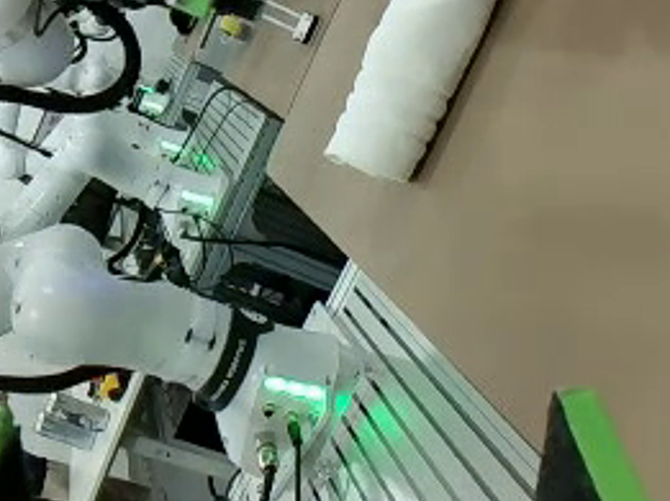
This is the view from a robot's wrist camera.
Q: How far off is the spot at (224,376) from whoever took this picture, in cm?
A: Roughly 108.3 cm
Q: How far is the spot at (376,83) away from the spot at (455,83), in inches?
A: Roughly 2.6 in
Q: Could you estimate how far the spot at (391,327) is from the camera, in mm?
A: Roughly 1045 mm
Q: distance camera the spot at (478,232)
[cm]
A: Roughly 65.0 cm
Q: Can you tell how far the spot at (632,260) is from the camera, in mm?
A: Roughly 479 mm
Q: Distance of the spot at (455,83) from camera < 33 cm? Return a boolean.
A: False
